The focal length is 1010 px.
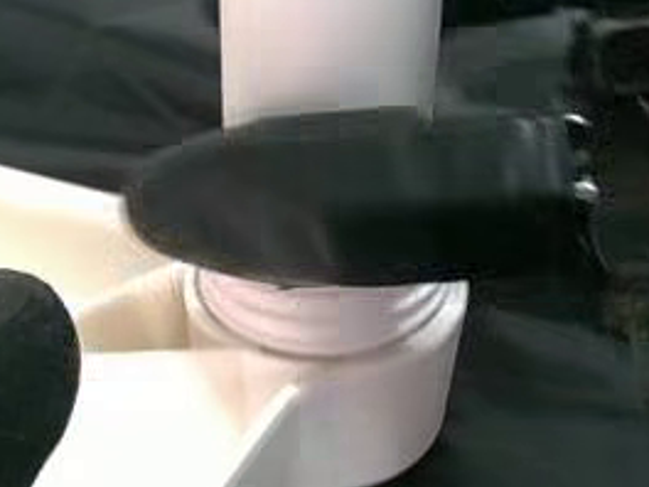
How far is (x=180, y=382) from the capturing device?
0.644 ft

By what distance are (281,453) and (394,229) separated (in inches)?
2.57

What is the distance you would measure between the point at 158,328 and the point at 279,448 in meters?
0.040

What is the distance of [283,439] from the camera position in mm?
181

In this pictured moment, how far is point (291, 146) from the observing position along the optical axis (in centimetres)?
13.6

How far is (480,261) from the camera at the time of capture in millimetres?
138

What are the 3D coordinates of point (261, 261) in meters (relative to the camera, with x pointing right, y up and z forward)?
(-0.009, -0.003, 0.140)

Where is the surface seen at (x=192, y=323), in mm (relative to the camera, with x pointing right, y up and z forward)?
(-26, -16, 192)

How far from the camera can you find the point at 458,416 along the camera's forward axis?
22.7cm

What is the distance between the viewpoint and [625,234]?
0.143 meters

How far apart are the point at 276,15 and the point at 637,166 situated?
0.189 ft

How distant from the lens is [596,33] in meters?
0.149

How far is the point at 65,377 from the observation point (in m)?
0.098

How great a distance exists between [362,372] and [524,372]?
0.067 m

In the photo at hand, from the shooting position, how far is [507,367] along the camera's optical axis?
0.779ft

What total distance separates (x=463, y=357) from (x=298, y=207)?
118mm

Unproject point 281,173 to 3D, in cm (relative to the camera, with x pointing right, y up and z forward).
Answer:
(-0.6, 0.9, 13.5)

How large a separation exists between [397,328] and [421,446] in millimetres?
39
